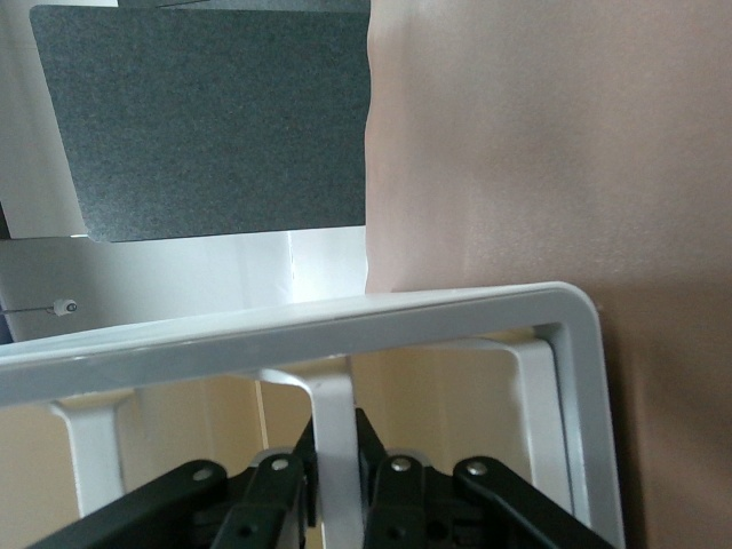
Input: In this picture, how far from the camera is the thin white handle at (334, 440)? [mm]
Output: Close to 128 mm.
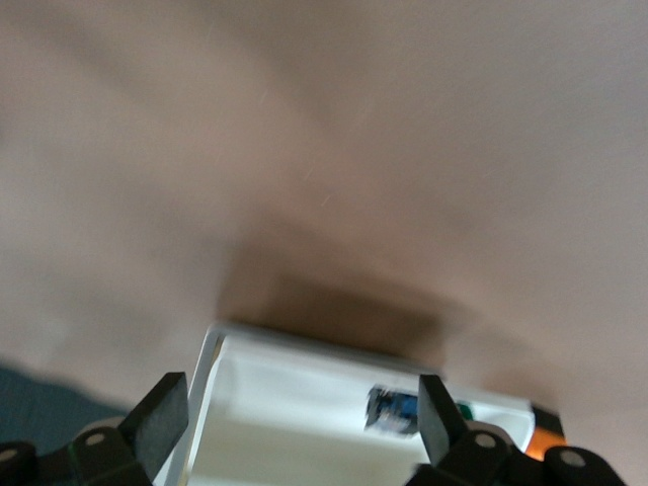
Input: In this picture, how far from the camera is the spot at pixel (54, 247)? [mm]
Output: Close to 366 mm.
